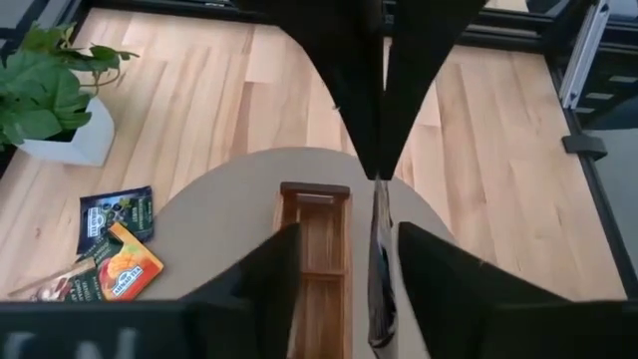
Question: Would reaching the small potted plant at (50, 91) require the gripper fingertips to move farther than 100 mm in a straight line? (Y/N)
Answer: Y

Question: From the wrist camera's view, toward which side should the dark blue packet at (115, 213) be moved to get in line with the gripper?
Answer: right

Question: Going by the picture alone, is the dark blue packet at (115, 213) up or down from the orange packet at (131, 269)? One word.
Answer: up

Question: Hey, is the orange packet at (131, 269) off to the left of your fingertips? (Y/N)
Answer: Y

